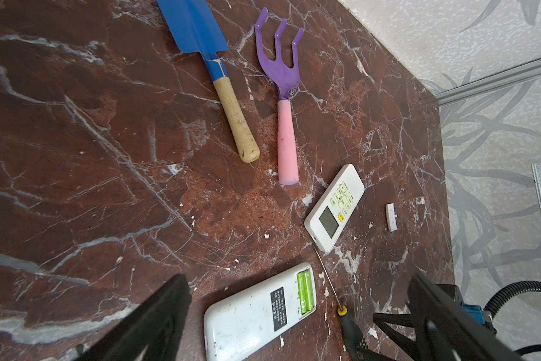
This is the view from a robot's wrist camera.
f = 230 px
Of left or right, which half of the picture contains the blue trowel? Left.
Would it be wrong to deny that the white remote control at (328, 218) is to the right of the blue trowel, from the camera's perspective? Yes.
